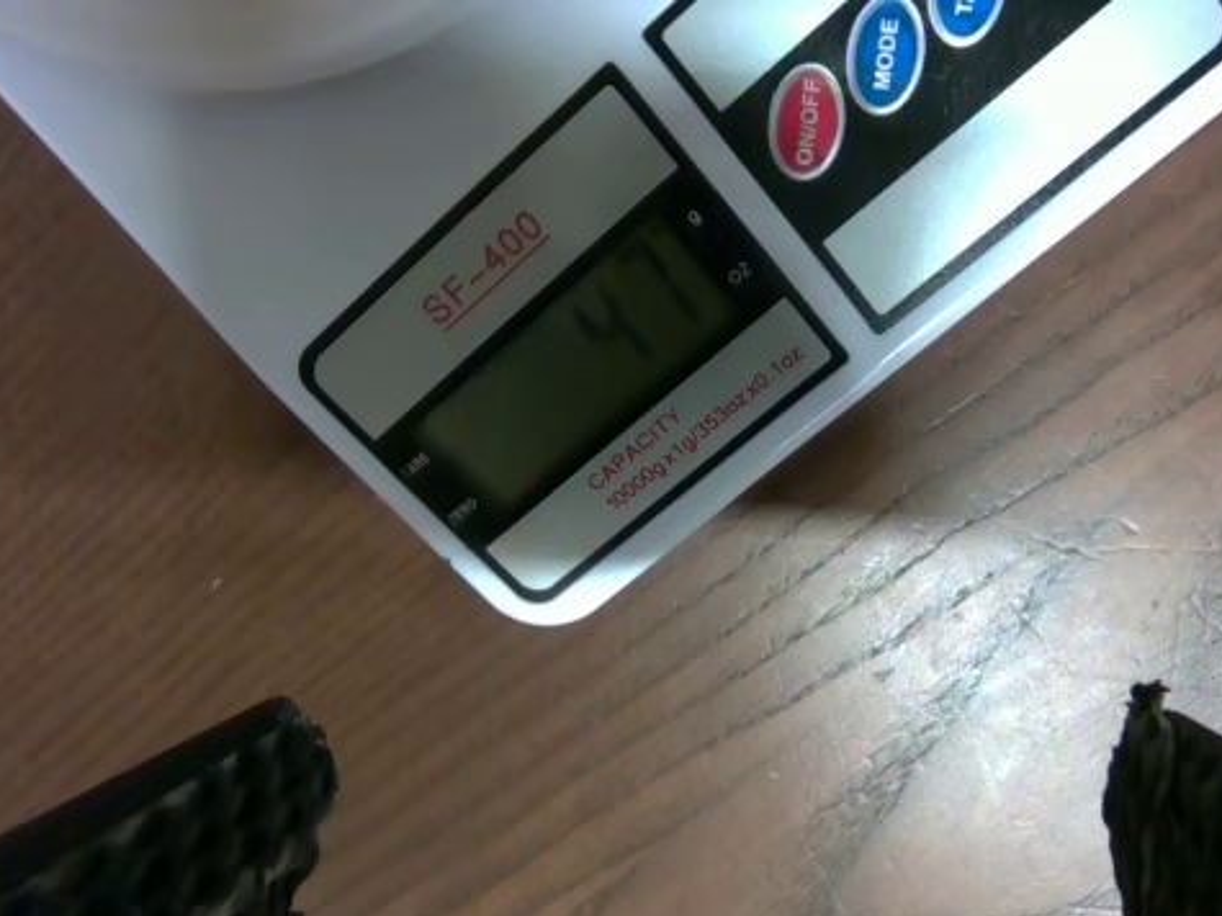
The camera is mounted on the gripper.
Considering the location of the scale at (x=572, y=245), what displacement along the camera's left/right, up/down and forward/back would the display at (x=634, y=322) need to reach it? Round it.
0.01 m left, 0.01 m up, 0.00 m back
Is the display narrow enough to fit between fingers that open to 0.05 m?
Yes
